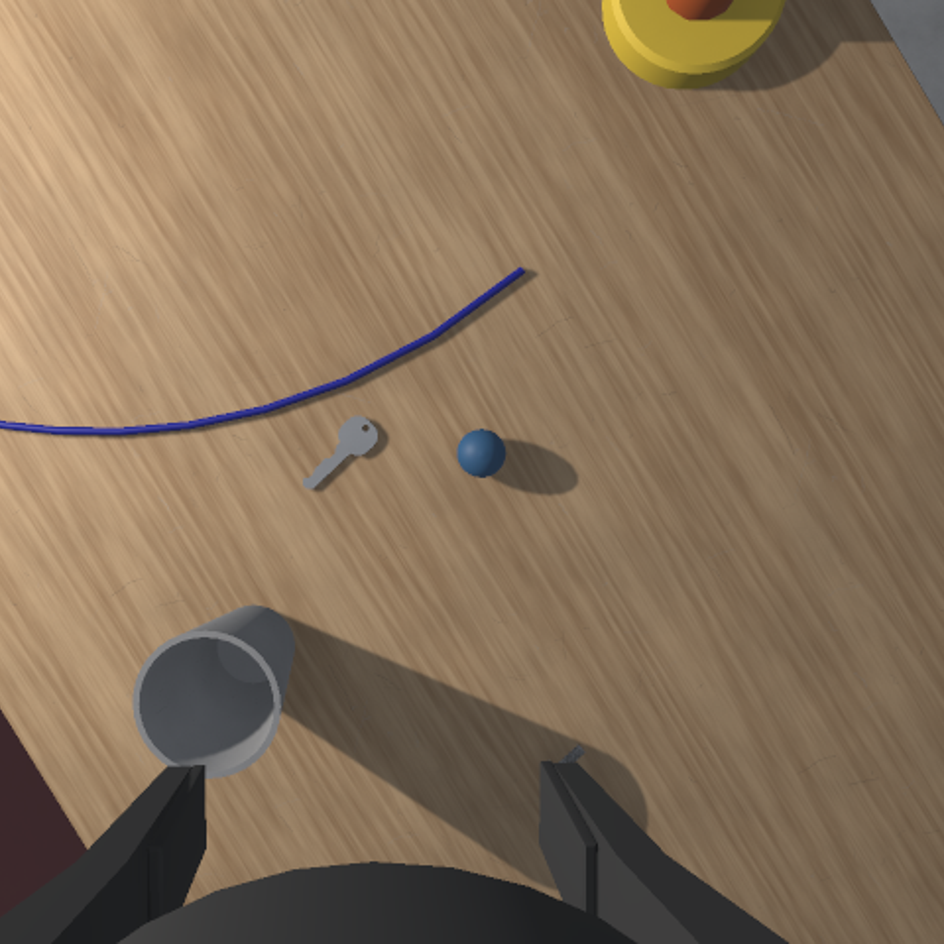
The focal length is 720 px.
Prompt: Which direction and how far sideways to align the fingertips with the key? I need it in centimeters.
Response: left by 1.4

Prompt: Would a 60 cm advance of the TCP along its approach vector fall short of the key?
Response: Nope.

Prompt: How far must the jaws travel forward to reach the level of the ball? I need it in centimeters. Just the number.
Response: 24.7

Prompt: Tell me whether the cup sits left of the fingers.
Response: Yep.

